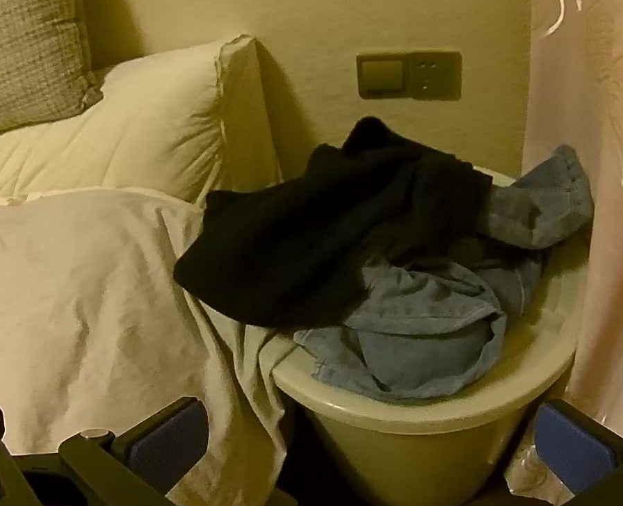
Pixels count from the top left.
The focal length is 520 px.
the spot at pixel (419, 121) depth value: 89.7 cm
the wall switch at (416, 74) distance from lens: 83.7 cm
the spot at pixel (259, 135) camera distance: 88.7 cm
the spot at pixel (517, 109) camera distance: 84.2 cm
